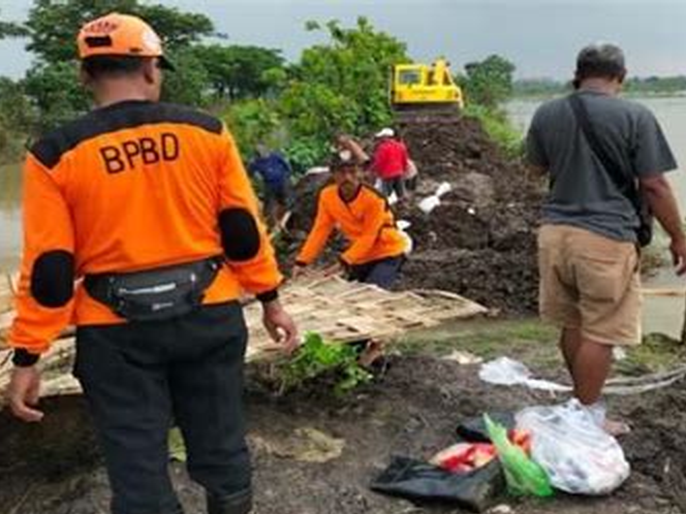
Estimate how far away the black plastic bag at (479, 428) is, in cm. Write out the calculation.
Edge pixels: (456, 433), (514, 419)
Physical size ≈ 26.1 cm
Apparent size = sqrt((514 - 456)^2 + (433 - 419)^2) = 60 px
Focal length ≈ 940 px
Distance from the camera = focal length * physical size / apparent size = 940 * 26.1 / 60 = 408.9 cm
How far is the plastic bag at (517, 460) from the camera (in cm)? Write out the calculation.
Edge pixels: (487, 413), (518, 494)
Physical size ≈ 32.8 cm
Apparent size = sqrt((518 - 487)^2 + (494 - 413)^2) = 87 px
Distance from the camera = focal length * physical size / apparent size = 940 * 32.8 / 87 = 354.4 cm
